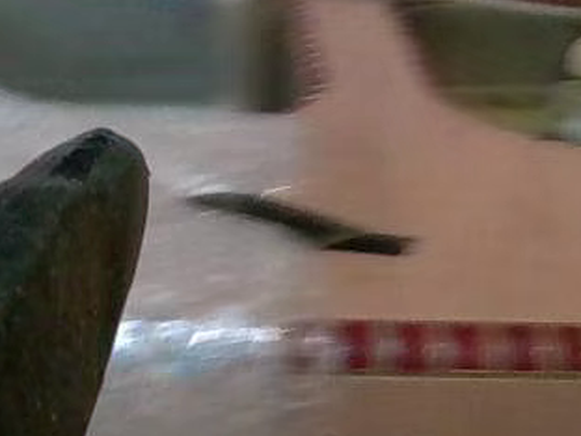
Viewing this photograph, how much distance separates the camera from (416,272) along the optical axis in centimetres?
29.9

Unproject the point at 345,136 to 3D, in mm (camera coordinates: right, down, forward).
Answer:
(29, -44, 400)

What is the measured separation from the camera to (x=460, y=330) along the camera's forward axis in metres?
0.27

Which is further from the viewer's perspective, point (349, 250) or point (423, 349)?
point (349, 250)

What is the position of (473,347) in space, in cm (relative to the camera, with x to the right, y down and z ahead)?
(6.4, 4.5, 26.9)

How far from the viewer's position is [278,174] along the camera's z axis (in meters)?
0.33

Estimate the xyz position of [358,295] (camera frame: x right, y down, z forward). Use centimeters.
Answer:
(2.5, 2.8, 28.3)

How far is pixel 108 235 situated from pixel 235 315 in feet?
0.57

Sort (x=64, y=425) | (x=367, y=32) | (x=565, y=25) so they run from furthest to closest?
(x=565, y=25), (x=367, y=32), (x=64, y=425)

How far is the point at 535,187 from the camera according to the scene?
365 mm

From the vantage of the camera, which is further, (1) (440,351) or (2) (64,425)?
(1) (440,351)

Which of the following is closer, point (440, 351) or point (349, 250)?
point (440, 351)

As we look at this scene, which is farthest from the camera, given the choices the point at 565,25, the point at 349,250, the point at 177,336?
the point at 565,25

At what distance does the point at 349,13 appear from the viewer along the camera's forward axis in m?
0.59

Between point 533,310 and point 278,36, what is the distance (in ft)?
1.29

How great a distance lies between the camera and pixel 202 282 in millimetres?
269

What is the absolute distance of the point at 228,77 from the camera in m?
0.69

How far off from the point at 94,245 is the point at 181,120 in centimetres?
28.4

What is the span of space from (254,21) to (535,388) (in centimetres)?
46.6

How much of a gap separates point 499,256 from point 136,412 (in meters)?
0.15

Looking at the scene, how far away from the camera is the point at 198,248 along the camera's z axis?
281 millimetres

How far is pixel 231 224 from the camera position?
0.29 meters

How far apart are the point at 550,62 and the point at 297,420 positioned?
0.55 metres
